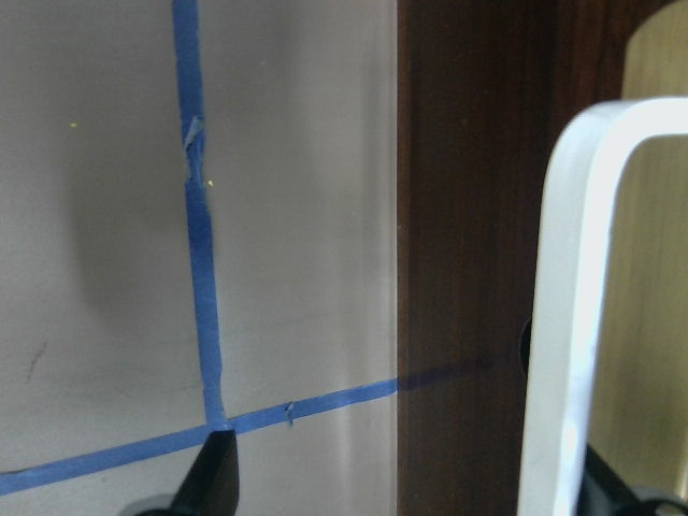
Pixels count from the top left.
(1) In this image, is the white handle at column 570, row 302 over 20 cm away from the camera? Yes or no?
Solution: No.
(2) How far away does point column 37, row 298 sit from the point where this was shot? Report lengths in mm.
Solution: 210 mm.
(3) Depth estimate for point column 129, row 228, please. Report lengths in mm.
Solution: 219 mm.
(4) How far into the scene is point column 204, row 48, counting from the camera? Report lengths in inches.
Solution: 8.3 in.
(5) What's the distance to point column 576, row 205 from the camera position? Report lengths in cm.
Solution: 11.2 cm.
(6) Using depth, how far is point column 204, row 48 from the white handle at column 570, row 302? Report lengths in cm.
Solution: 17.8 cm.
